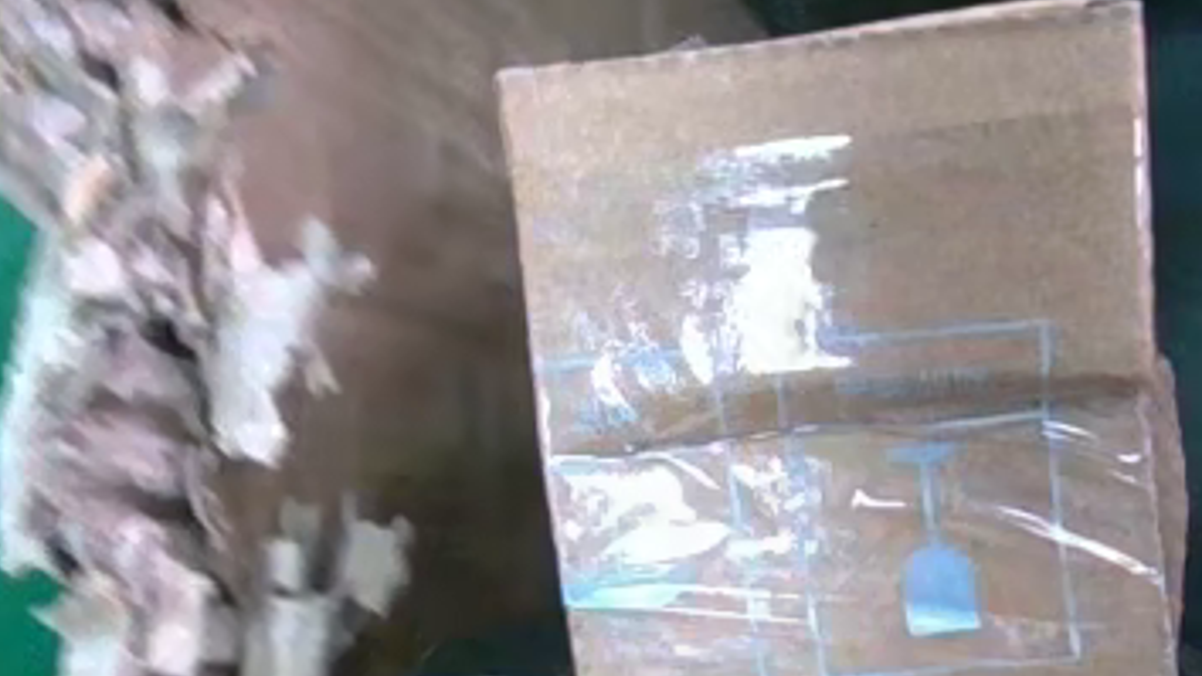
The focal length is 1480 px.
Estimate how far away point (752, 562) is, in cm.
13.1
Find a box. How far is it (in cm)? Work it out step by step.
Position in the image: (836, 242)
Endpoints: (579, 662), (1171, 613)
Apparent span = √((1171 - 579)² + (662 - 613)²) = 594 px
Real span ≈ 5.3 cm
Distance = focal length × real span / apparent span = 1480 × 5.3 / 594 = 13.2 cm
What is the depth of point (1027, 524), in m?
0.130
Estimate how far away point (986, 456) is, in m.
0.129
